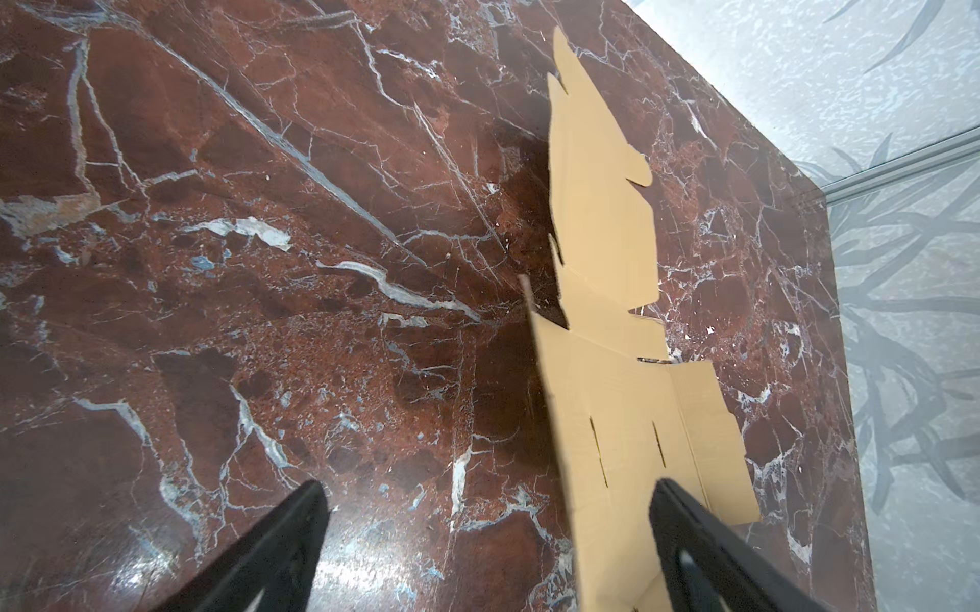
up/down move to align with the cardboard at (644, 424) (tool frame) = 0.151 meters down
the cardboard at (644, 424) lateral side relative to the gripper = right
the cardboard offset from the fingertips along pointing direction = 0.177 meters
